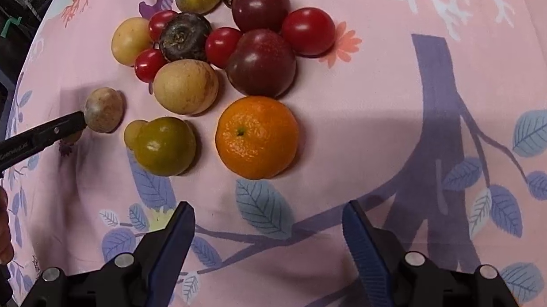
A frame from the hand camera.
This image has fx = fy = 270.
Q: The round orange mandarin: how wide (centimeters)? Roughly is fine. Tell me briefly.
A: Best guess: 4cm.
